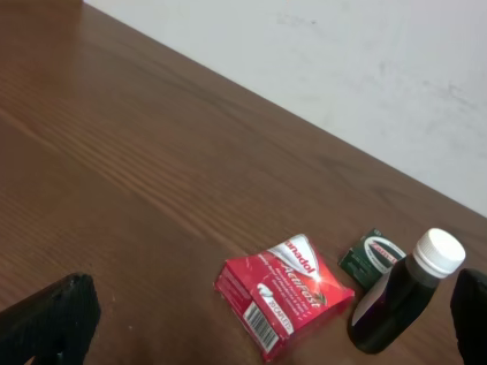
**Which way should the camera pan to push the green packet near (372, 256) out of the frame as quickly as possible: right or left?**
left

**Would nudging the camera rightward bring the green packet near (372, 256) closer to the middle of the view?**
yes

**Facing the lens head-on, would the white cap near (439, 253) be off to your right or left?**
left

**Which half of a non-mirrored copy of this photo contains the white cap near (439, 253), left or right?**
right

